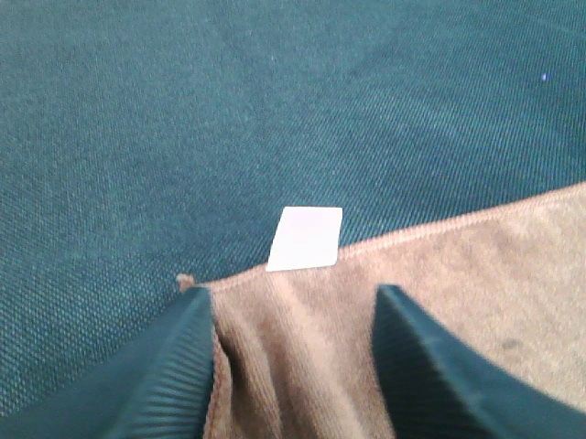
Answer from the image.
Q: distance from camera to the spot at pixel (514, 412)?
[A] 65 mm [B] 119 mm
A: A
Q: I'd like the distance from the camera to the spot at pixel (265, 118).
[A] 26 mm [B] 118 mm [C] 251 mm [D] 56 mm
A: C
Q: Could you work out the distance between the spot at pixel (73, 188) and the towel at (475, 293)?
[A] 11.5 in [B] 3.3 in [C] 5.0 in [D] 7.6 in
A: D
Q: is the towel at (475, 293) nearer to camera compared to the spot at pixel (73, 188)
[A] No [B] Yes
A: B
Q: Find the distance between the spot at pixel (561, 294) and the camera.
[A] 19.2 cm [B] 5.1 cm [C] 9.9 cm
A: A
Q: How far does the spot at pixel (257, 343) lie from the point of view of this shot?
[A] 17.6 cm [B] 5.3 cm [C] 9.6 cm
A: A
